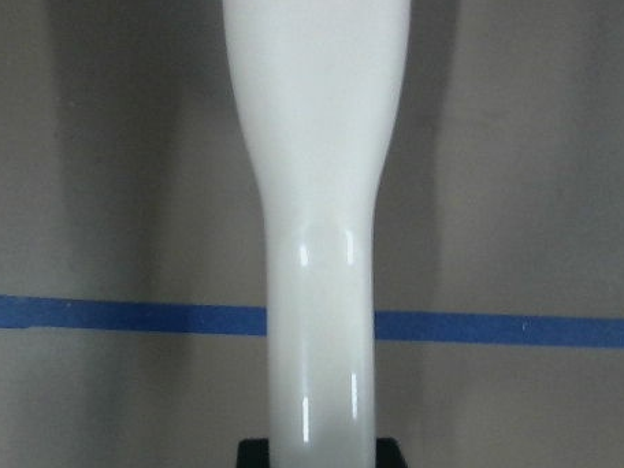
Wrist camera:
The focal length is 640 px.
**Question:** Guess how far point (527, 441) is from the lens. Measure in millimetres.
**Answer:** That's 214 millimetres.

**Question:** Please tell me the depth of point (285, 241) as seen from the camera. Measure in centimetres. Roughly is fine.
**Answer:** Approximately 14 centimetres.

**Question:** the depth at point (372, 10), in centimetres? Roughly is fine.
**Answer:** About 13 centimetres from the camera.

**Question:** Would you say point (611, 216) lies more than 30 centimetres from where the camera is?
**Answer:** No

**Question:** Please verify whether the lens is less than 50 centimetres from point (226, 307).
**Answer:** Yes

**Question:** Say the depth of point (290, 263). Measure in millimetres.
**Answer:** Roughly 140 millimetres from the viewpoint.

